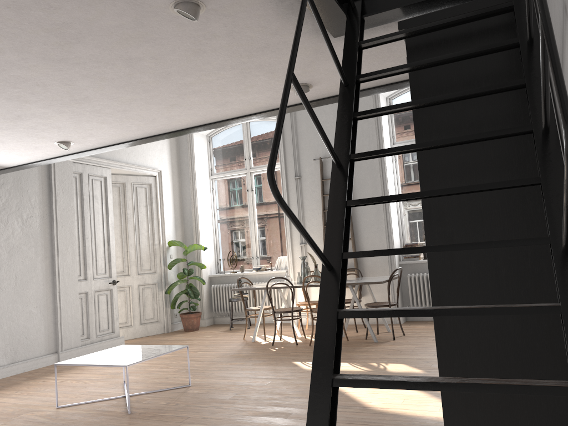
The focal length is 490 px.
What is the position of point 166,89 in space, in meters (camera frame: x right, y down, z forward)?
(-0.85, -0.93, 3.58)

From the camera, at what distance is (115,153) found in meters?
8.04

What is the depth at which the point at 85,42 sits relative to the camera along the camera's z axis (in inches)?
108

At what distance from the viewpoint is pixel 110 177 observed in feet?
26.0

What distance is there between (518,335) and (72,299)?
624 cm

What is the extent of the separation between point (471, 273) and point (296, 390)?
96.7 inches

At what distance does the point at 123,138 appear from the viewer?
4.83 meters

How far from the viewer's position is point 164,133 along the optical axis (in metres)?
4.75

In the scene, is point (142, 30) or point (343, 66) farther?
point (142, 30)

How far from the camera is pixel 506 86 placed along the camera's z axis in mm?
2018

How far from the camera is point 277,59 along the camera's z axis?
3.19 meters

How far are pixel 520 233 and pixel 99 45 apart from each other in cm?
245

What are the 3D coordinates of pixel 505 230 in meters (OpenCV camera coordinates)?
(1.06, 0.06, 2.35)

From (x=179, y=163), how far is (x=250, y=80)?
6310mm

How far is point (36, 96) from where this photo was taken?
3517mm

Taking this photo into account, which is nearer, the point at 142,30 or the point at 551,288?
the point at 551,288

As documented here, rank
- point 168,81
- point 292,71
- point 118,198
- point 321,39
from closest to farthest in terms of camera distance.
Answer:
point 292,71, point 321,39, point 168,81, point 118,198

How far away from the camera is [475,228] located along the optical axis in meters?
2.41

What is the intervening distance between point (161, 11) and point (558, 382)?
91.5 inches

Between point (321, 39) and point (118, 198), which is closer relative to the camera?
point (321, 39)

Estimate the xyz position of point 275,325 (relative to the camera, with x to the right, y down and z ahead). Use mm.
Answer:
(-117, 1475, 6678)

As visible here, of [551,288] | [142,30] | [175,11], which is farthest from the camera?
[142,30]

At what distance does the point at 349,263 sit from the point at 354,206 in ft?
19.8
